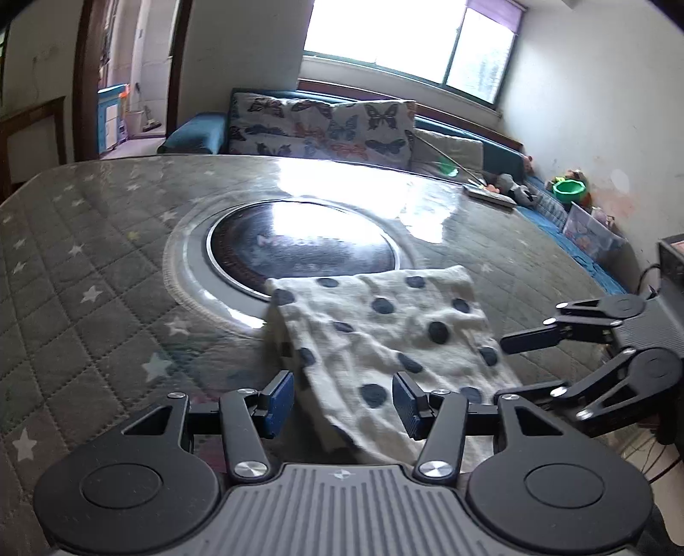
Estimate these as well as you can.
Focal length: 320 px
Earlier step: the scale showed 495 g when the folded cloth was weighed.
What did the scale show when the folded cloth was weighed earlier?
The scale showed 495 g.
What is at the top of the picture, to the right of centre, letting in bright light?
It is a window.
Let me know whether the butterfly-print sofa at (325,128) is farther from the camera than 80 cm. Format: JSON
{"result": true}
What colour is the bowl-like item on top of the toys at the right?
It is green.
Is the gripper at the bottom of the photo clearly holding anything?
No, it isn't clearly gripping anything, though its fingers are right by the spotted cloth.
